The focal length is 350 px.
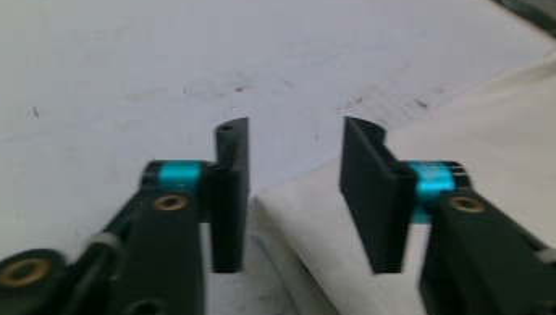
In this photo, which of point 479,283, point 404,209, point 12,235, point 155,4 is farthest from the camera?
point 155,4

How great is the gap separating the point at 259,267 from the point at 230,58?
0.419 ft

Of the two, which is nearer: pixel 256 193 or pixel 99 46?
pixel 256 193

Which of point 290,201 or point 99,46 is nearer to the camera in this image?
point 290,201

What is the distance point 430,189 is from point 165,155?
0.106 m

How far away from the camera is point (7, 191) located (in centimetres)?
11.8

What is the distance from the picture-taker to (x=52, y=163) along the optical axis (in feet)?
0.425

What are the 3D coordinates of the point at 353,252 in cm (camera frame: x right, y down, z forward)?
(2.8, 3.6, 13.5)

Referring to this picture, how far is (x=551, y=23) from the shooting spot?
1.426 metres

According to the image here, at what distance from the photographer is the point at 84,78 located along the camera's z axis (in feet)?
0.532

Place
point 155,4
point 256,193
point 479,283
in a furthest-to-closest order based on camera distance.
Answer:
point 155,4
point 256,193
point 479,283

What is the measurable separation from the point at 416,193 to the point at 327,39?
20.3cm

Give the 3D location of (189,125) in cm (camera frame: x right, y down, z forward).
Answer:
(-4.1, -1.5, 16.3)

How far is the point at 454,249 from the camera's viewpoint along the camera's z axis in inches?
2.59

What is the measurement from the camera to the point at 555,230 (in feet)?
0.622

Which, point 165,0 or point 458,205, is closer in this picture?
point 458,205

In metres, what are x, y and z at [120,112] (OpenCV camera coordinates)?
(-0.072, -0.021, 0.156)

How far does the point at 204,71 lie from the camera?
0.628 feet

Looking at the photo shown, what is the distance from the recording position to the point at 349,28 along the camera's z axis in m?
0.283

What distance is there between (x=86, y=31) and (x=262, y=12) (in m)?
0.124

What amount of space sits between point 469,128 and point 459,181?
0.168 meters

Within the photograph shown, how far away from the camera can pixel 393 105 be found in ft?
0.743

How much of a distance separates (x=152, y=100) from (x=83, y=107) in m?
0.030
